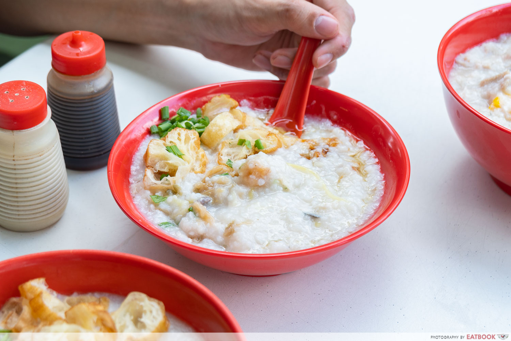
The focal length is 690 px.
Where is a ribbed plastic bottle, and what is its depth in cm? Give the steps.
Position in the image: (82, 99)
Edge pixels: (75, 30), (90, 168)
Size in pixels = √((90 - 75)² + (168 - 30)²) = 139 px
Physical size ≈ 9.0 cm
Distance = focal length · physical size / size in pixels = 690 · 9.0 / 139 = 44.7 cm
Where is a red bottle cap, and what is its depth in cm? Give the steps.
Position in the image: (78, 53)
Edge pixels: (51, 54), (104, 52)
Size in pixels = √((104 - 51)² + (54 - 52)²) = 53 px
Physical size ≈ 3.3 cm
Distance = focal length · physical size / size in pixels = 690 · 3.3 / 53 = 43.0 cm
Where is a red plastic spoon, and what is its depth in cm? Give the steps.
Position in the image: (296, 89)
Edge pixels: (285, 129), (310, 38)
Size in pixels = √((310 - 285)² + (129 - 38)²) = 94 px
Physical size ≈ 6.8 cm
Distance = focal length · physical size / size in pixels = 690 · 6.8 / 94 = 49.9 cm
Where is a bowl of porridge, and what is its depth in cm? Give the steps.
Position in the image: (257, 176)
Edge pixels: (108, 174), (408, 178)
Size in pixels = √((408 - 108)² + (178 - 174)²) = 300 px
Physical size ≈ 18.9 cm
Distance = focal length · physical size / size in pixels = 690 · 18.9 / 300 = 43.5 cm
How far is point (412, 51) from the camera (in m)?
0.635
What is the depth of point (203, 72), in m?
0.585
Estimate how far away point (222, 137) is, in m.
0.466
